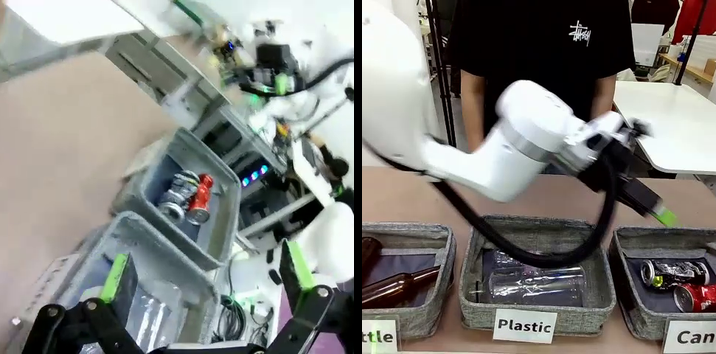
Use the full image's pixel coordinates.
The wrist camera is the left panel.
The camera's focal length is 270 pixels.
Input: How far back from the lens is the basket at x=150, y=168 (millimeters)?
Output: 472 mm.
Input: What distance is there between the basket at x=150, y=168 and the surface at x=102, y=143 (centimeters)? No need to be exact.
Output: 15 cm.
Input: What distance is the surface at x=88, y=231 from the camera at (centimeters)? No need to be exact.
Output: 42 cm.
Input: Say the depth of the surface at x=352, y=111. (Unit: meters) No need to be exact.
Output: 2.56 m.
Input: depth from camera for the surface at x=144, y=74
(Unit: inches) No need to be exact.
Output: 102 in.
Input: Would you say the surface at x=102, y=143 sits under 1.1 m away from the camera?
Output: Yes.
